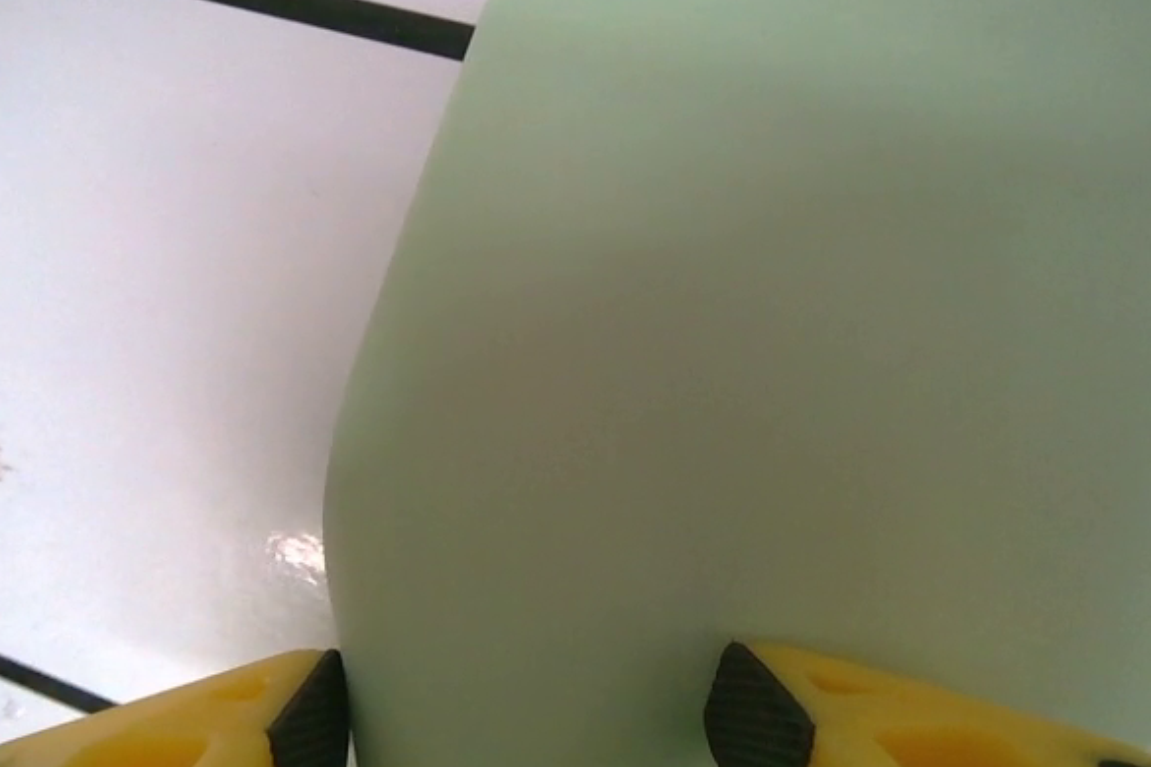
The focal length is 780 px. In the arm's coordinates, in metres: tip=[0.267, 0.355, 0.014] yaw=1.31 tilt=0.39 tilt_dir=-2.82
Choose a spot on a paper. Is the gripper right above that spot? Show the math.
Paper: pixel (758, 311)
Where the gripper would land: (537, 686)
Offset right in the picture ≈ 0.025 m
Offset up in the picture ≈ 0.044 m
Picture right, in the arm's axes = (cos(yaw), sin(yaw)) = (cos(1.31), sin(1.31)) = (0.258, 0.966)
Picture up, in the arm's axes = (-sin(yaw), cos(yaw)) = (-0.966, 0.258)
Move = offset right · picture right + offset up · picture up = 0.025 · (0.258, 0.966) + 0.044 · (-0.966, 0.258) = (-0.036, 0.036) m
Target = tip + move = (0.267, 0.355) + (-0.036, 0.036) = (0.231, 0.391) m
Length of the move = √((-0.036)² + 0.036²) = 0.051 m
Lined up (within 0.02 m)? 0.051 ≥ 0.02, so no
